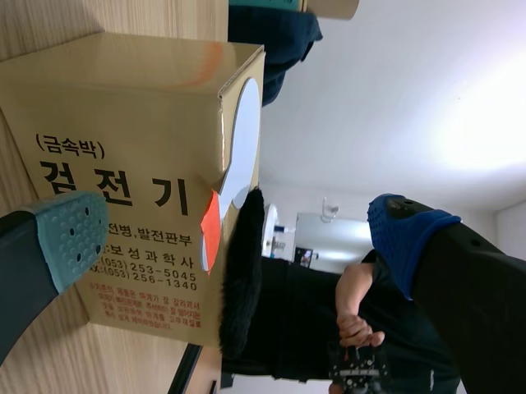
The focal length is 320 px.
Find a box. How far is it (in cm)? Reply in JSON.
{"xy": [126, 118], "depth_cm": 12.6}
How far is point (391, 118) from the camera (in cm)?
154.0
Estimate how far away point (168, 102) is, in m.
0.120
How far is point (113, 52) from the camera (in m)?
0.161
